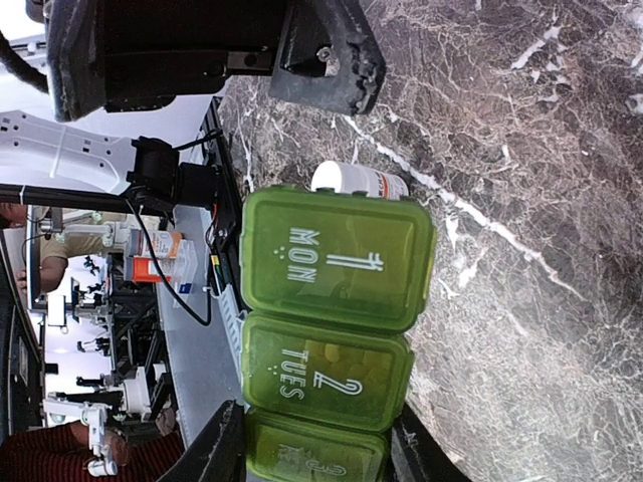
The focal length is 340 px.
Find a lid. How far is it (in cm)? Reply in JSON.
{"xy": [288, 449], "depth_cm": 8.3}
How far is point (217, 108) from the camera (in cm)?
56.9
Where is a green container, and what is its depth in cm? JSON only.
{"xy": [343, 260], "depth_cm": 7.1}
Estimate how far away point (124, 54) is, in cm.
9.8
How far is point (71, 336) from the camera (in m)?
2.852
